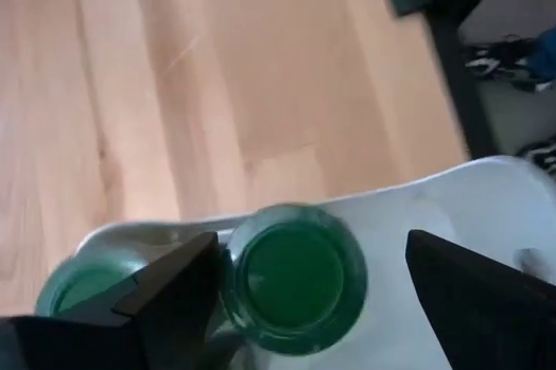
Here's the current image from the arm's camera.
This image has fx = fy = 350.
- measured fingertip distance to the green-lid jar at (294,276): 1.5 centimeters
